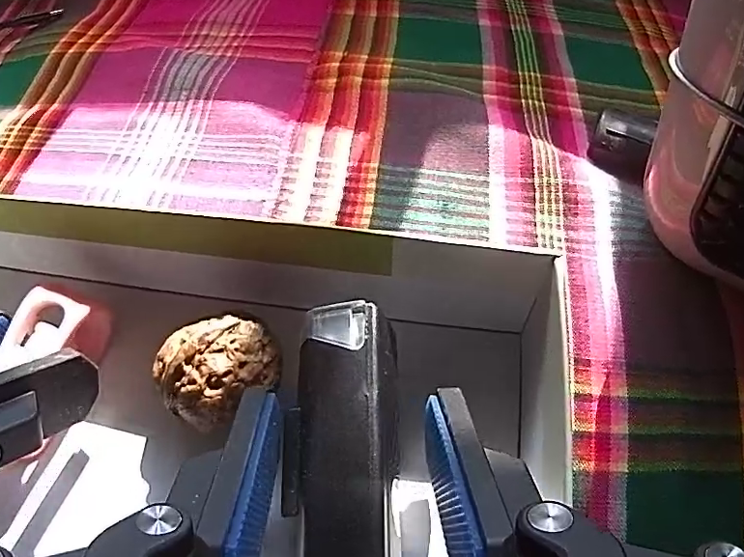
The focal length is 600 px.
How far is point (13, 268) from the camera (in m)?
0.169
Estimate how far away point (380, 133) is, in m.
0.203
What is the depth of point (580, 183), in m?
0.183
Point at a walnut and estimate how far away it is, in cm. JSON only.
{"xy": [203, 369], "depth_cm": 12.4}
